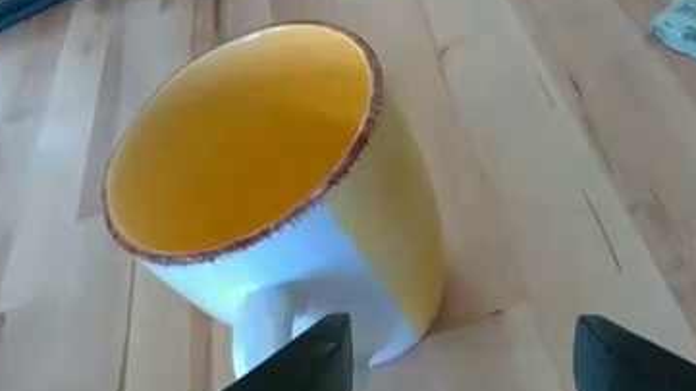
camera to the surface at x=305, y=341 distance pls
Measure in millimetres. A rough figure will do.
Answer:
93 millimetres
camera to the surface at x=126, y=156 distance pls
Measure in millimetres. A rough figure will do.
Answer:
190 millimetres
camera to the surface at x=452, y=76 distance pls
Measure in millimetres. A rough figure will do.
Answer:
310 millimetres
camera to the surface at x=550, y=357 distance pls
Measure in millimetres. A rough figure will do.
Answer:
204 millimetres
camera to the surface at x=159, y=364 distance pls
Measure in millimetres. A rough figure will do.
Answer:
274 millimetres
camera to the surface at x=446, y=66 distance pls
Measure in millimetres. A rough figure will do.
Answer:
316 millimetres
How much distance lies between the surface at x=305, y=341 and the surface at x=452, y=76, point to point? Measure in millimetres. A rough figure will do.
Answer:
238 millimetres
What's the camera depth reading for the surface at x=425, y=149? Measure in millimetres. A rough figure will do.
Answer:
287 millimetres
